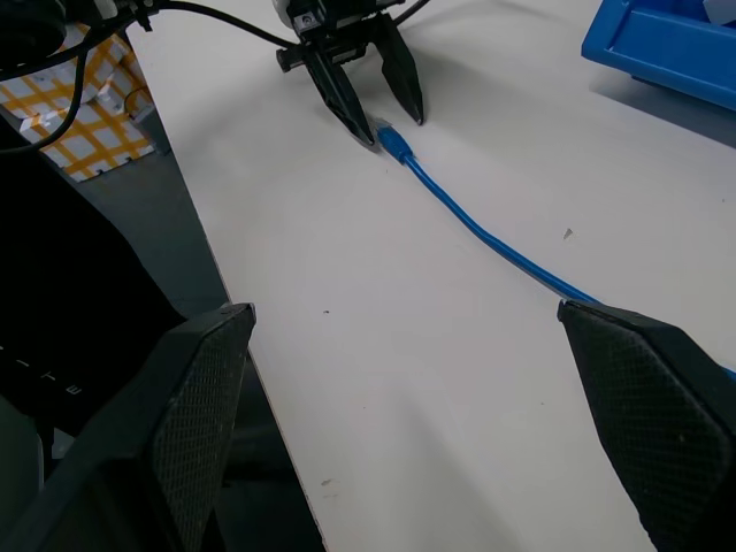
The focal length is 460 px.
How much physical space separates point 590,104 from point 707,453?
247 millimetres

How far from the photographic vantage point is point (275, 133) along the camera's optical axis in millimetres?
338

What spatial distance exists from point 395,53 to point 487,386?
8.53 inches

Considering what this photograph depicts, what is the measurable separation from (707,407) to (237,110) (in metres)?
0.38

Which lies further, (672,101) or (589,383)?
(672,101)

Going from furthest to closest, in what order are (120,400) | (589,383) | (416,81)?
(416,81) → (589,383) → (120,400)

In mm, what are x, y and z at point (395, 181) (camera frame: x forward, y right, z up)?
(270, 19, 56)

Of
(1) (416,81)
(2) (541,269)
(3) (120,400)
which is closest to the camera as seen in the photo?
(3) (120,400)

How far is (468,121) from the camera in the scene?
0.914 ft

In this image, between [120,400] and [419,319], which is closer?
[120,400]

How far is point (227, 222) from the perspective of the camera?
0.30m

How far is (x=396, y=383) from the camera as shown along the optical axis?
0.659ft

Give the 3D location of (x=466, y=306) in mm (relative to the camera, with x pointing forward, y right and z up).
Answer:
(211, 48, -14)

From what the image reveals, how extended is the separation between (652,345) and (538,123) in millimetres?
220

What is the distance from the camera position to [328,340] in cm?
22.6

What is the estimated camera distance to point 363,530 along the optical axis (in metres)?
0.17

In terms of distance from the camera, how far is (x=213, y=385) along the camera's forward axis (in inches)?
2.98

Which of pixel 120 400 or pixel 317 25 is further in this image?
pixel 317 25

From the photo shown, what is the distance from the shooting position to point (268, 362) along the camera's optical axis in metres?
0.23

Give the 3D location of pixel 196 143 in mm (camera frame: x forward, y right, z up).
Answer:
(370, -136, 109)

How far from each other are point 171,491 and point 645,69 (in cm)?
26.4

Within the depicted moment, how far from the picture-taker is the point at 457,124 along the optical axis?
27.9cm

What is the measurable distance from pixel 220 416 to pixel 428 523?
0.12m
